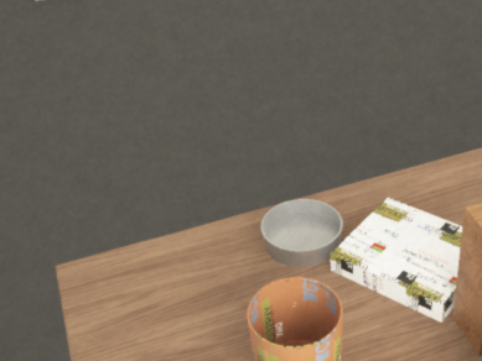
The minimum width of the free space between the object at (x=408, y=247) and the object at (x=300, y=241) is 1 cm.
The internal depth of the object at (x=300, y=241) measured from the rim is 2 cm.
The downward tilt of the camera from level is 36°.
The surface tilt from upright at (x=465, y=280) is 0°.
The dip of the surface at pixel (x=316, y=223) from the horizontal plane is 0°.
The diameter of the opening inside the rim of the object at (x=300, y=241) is 9 cm.
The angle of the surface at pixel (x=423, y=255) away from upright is 90°.
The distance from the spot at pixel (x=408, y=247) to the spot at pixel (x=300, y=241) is 12 cm.
